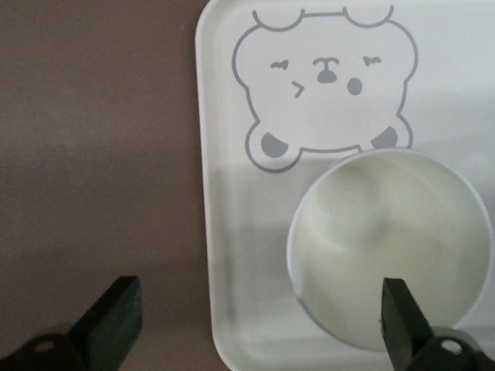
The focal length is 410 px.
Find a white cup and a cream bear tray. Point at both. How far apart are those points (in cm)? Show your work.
White cup: pixel (390, 214), depth: about 23.1 cm
Cream bear tray: pixel (487, 71), depth: about 23.1 cm
Difference across the image: about 9.7 cm
Depth difference = 23.1 - 23.1 = 0.0 cm
Straight-line distance = sqrt(difference across the image^2 + depth difference^2) = sqrt(9.7^2 + 0.0^2) = 9.7 cm
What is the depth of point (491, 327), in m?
0.24
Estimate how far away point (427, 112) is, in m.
0.23
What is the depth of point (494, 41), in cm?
23.0
